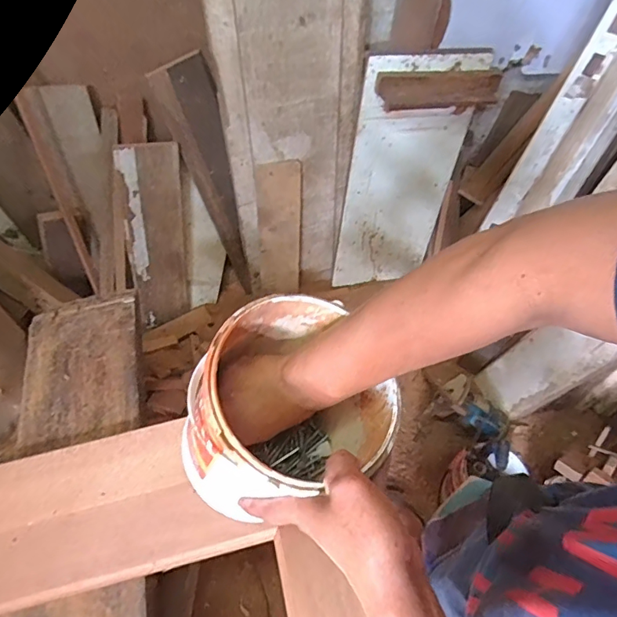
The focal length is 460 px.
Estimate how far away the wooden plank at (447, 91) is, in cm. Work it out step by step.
Opposite edges: (375, 92), (498, 88)
Real size ≈ 35.7 cm
Size in pixels = √((498 - 375)² + (92 - 88)²) = 123 px
Distance from the camera = focal length · real size / size in pixels = 460 · 35.7 / 123 = 133.5 cm
